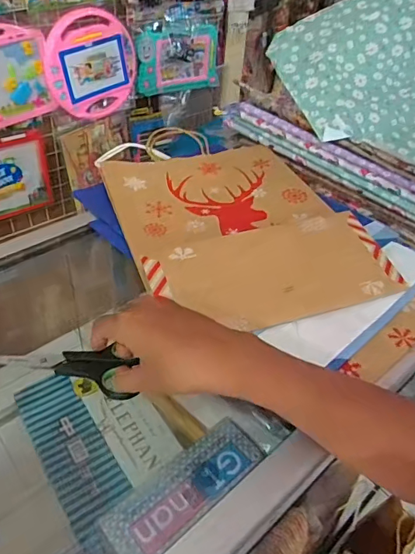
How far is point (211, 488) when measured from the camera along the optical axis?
1.474 feet

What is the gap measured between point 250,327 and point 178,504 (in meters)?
0.181

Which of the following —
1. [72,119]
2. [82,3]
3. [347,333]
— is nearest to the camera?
[347,333]

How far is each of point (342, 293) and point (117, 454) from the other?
1.090 ft

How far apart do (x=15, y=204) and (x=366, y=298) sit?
1.136 metres

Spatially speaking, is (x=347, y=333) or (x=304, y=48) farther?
(x=304, y=48)

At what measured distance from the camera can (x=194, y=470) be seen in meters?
0.463

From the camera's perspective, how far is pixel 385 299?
1.509 ft

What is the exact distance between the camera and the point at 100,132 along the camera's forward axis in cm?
135.0

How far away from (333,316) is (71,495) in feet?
1.174

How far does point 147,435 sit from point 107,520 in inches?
6.18

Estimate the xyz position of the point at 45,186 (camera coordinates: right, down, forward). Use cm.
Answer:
(-48.6, -27.3, 134.2)

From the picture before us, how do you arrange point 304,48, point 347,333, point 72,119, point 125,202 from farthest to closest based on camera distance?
1. point 72,119
2. point 304,48
3. point 125,202
4. point 347,333

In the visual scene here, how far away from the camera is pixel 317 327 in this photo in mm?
427

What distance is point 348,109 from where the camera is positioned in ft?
1.957

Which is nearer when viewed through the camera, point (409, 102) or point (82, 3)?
point (409, 102)

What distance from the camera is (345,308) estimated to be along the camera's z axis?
1.474ft

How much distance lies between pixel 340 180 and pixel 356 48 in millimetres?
189

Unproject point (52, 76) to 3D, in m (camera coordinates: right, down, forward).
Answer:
(-0.400, -0.517, 1.139)

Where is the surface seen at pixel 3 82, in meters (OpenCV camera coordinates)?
(-0.504, -0.483, 1.093)

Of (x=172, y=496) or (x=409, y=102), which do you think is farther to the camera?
(x=409, y=102)

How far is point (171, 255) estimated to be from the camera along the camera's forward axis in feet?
1.512

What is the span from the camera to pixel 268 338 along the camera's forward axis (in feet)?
1.345
